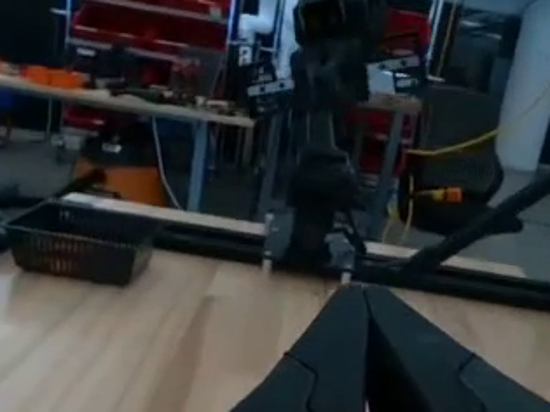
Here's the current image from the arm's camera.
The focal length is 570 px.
additional distance the point at (x=470, y=123) beyond the point at (x=350, y=82)	7.5 ft
distance from camera to the point at (x=166, y=46)	12.0 ft
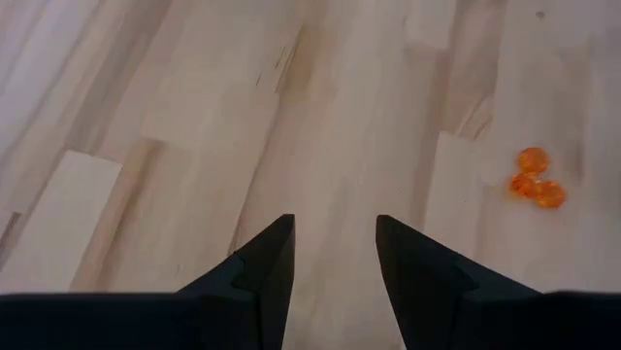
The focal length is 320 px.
distance from camera to the point at (x=517, y=34)	1.0 ft
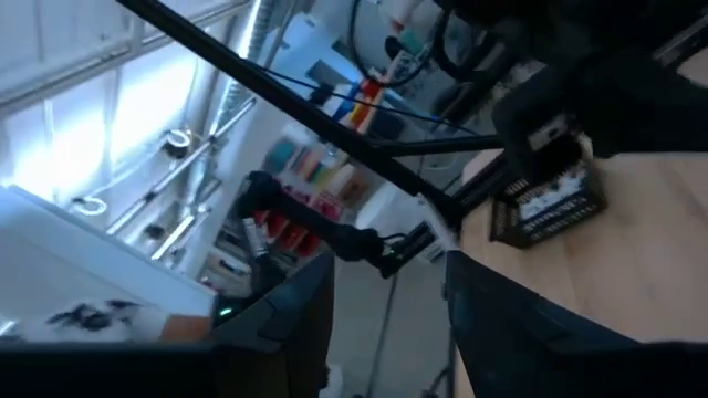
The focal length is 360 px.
distance from camera to the point at (x=591, y=39)	0.7 ft
